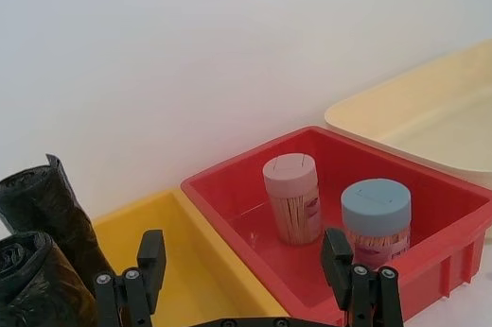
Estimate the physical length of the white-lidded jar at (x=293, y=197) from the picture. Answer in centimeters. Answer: 9.1 centimetres.
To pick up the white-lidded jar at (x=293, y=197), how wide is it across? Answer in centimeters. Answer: 4.7 centimetres.
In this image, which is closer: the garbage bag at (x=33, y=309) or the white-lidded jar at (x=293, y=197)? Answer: The garbage bag.
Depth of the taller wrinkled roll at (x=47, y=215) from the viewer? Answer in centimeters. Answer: 24.6 centimetres.
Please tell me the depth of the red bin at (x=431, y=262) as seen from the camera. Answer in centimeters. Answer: 24.0 centimetres.
